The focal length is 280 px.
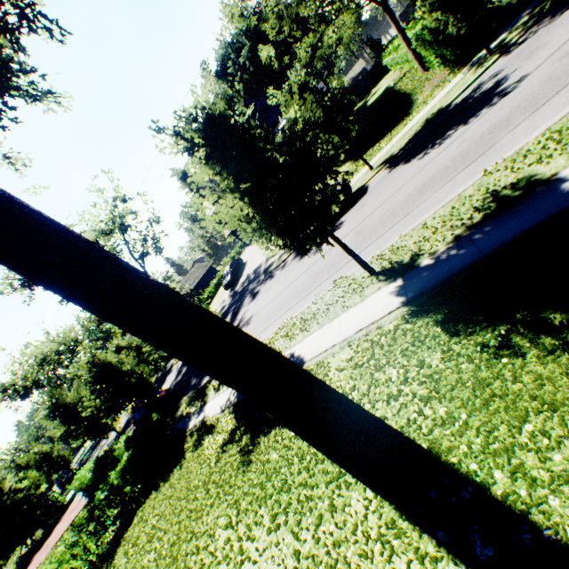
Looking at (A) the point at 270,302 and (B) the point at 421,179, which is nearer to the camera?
(B) the point at 421,179

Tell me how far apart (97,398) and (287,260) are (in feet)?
46.3

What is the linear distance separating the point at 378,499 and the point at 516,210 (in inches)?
238

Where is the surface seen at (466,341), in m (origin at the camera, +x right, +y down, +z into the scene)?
(3.03, 0.96, 4.74)

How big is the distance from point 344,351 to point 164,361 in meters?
37.0

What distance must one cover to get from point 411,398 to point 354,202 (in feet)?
44.3

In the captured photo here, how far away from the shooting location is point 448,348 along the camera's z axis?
16.1 feet

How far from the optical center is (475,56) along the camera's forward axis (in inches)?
615

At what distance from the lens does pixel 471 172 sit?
27.7 feet

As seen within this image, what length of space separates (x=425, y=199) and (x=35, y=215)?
10236 millimetres

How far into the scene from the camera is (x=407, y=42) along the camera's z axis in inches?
777

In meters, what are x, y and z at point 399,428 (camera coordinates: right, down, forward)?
(1.84, 2.31, 4.55)

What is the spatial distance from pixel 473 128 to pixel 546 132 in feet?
13.2

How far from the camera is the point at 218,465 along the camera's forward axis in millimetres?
8617

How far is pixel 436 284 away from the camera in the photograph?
636 centimetres

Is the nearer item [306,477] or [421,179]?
[306,477]

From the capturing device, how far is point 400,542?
337cm

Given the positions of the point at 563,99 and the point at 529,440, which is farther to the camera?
the point at 563,99

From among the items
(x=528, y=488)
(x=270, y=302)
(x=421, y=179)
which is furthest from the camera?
(x=270, y=302)

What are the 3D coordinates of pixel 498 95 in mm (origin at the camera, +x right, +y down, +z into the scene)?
(7727, -6827, 10281)

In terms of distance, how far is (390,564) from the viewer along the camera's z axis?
10.9ft

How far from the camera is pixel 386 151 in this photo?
17547 mm

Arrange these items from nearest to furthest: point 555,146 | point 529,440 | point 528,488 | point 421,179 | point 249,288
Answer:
1. point 528,488
2. point 529,440
3. point 555,146
4. point 421,179
5. point 249,288
